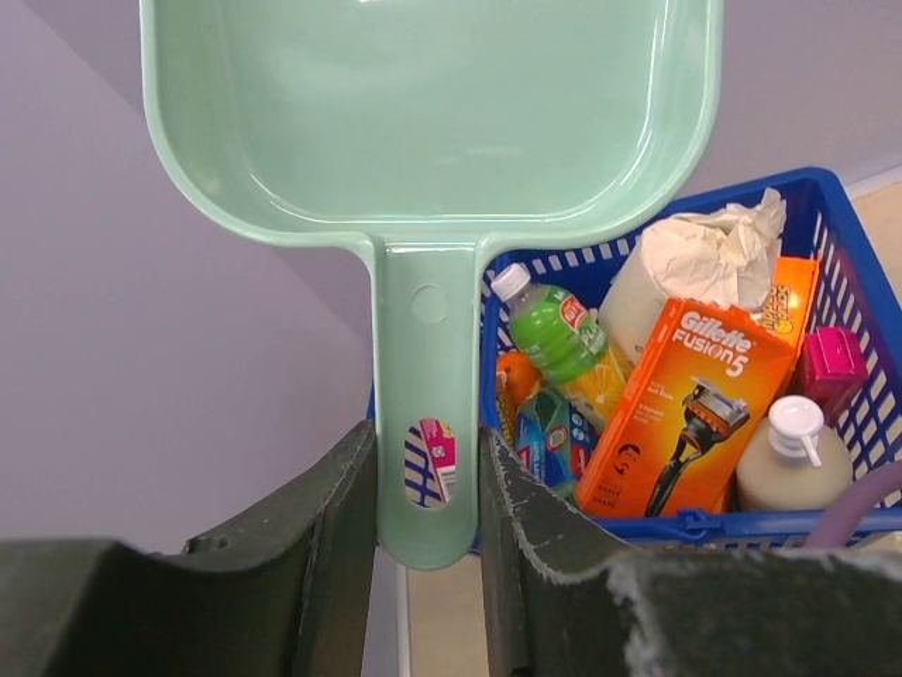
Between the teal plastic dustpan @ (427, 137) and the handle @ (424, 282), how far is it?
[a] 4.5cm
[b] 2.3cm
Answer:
a
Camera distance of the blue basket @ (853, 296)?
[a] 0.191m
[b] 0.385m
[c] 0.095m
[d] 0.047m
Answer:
b
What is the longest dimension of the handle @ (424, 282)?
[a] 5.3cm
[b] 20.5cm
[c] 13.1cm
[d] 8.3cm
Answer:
d
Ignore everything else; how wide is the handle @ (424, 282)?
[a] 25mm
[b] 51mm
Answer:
a
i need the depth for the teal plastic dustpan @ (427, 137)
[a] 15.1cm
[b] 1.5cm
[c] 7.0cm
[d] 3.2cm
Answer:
a
